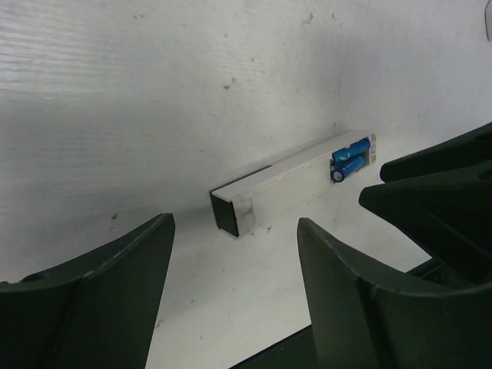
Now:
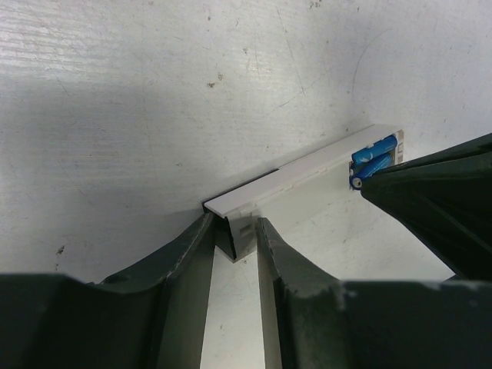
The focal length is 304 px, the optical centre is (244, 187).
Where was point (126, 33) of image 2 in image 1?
[165, 48]
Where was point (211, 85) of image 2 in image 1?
[227, 87]
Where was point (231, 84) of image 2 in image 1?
[241, 87]
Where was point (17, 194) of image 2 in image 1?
[86, 171]
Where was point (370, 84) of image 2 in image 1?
[352, 86]
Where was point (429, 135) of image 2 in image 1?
[404, 130]
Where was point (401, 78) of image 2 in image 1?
[379, 81]
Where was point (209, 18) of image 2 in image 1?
[225, 35]
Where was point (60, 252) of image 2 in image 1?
[113, 218]
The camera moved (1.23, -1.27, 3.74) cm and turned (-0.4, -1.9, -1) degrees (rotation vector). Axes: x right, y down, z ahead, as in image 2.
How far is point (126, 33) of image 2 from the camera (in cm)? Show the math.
In image 1: (165, 48)
Lens distortion: small
Without the rotation = (165, 48) rotated by (0.4, 1.9, 1) degrees = (178, 45)
Parallax in x = 178 - 126 = 52 px
Pixels from centre = 178 - 244 = -66 px
Depth = (focal length · move right - pixels from centre · move ahead) / parallax = (304 · 1.23 - (-66) · 3.74) / 52 = (373.92 - (-246.84)) / 52 = 620.76 / 52 = 11.9 cm
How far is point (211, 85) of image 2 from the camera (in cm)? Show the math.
In image 1: (227, 87)
Lens distortion: small
Without the rotation = (227, 87) rotated by (0.4, 1.9, 1) degrees = (239, 85)
Parallax in x = 239 - 211 = 28 px
Pixels from centre = 239 - 244 = -5 px
Depth = (focal length · move right - pixels from centre · move ahead) / parallax = (304 · 1.23 - (-5) · 3.74) / 28 = (373.92 - (-18.7)) / 28 = 392.62 / 28 = 14.0 cm
